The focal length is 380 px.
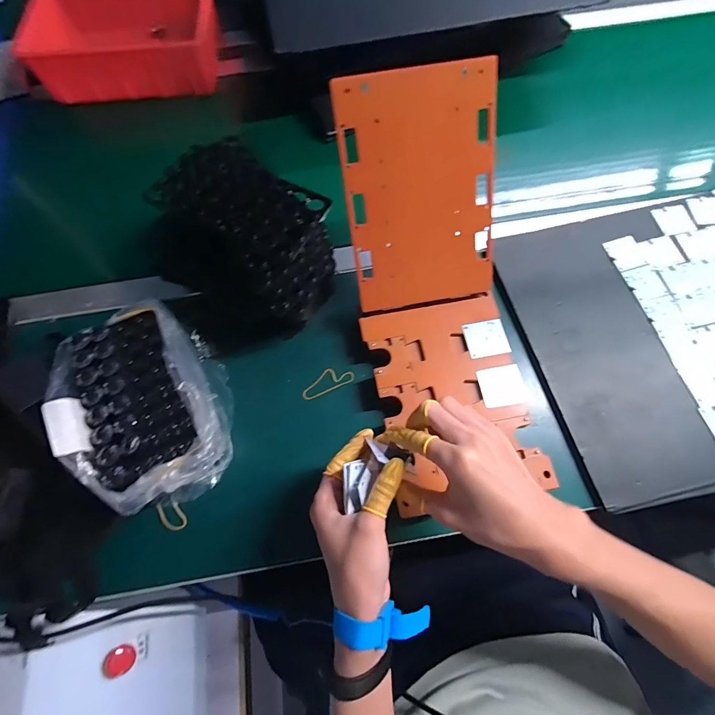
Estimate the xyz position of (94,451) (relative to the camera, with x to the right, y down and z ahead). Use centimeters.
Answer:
(-27.1, 9.7, 39.6)

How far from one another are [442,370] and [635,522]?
70.5 cm

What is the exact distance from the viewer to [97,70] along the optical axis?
598 mm

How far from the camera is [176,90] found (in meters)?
0.629

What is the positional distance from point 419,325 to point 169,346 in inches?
11.57

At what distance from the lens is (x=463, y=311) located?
479 millimetres

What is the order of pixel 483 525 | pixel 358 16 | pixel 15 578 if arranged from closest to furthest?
pixel 483 525 → pixel 15 578 → pixel 358 16

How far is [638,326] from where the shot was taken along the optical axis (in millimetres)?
485

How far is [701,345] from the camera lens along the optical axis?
471mm

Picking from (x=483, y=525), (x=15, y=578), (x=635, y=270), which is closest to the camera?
(x=483, y=525)

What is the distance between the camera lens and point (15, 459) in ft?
1.342

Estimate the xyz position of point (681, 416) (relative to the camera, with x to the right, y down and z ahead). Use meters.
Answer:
(0.378, 0.069, 0.448)

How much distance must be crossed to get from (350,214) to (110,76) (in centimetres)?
51.8

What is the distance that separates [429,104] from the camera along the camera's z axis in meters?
0.373

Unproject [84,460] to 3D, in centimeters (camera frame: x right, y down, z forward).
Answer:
(-27.4, 10.3, 38.5)

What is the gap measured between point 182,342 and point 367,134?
12.11 inches

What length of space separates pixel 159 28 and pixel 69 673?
943mm

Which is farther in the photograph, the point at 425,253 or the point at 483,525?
the point at 425,253

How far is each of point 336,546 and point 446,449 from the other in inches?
4.75

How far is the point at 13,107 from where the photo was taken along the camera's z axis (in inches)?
25.07

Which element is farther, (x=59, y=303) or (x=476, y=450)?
(x=59, y=303)

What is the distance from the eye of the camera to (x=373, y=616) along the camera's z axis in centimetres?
29.5

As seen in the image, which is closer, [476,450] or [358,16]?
[476,450]
